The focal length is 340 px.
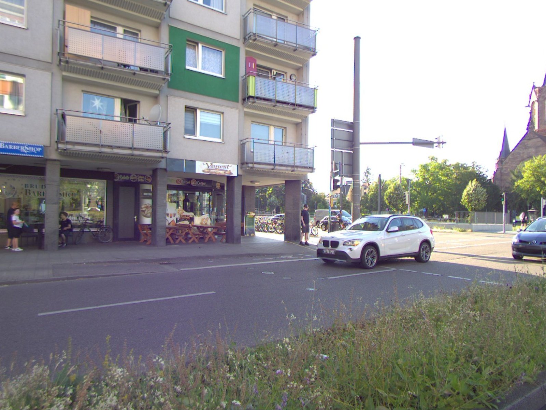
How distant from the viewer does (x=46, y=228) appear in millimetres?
11265

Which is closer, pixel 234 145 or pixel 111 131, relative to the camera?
pixel 111 131

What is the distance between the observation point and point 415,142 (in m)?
23.2

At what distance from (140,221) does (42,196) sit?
4.26 meters

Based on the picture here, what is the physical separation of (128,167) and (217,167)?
12.5ft

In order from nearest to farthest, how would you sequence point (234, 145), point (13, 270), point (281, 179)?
point (13, 270), point (234, 145), point (281, 179)

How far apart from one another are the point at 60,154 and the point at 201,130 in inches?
221

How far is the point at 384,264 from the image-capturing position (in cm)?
1012

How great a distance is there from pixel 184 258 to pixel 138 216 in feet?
19.4

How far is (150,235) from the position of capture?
13.7m

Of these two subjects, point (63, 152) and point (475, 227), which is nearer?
point (63, 152)

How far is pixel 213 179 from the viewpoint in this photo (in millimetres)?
18959

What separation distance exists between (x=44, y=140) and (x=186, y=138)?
5115 millimetres

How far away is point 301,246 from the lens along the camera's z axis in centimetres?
1500

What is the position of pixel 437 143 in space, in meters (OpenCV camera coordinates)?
(11.53, -4.18, 24.43)

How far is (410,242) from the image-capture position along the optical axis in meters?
11.0

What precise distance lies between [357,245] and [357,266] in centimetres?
59

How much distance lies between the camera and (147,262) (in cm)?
991

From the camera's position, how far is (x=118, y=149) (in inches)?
462

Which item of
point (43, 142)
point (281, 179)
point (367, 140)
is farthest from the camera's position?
point (367, 140)

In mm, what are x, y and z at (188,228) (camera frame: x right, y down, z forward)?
(-4410, 1191, 17281)

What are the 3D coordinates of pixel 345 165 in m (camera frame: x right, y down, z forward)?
(4.32, -2.26, 20.58)

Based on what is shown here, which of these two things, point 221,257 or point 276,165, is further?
point 276,165
